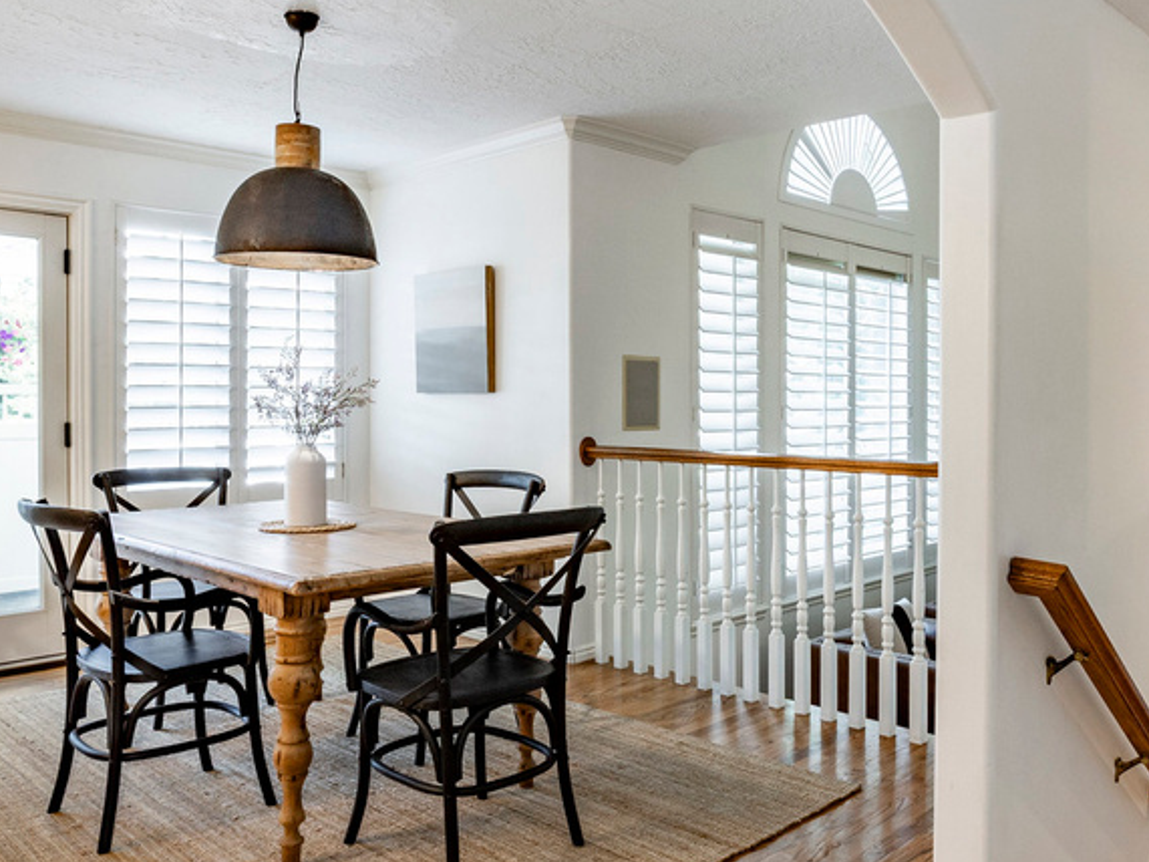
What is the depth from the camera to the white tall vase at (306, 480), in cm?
326.4
